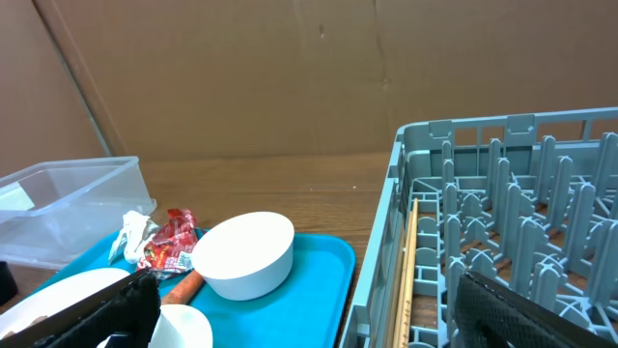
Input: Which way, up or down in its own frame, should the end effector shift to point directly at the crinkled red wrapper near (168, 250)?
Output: Down.
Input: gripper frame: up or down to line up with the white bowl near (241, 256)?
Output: Down.
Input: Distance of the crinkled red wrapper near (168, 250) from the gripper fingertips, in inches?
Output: ~14.9 inches.
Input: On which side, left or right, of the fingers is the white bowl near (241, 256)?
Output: Left.
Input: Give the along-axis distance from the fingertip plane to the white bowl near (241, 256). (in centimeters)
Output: ~24.0 centimeters.
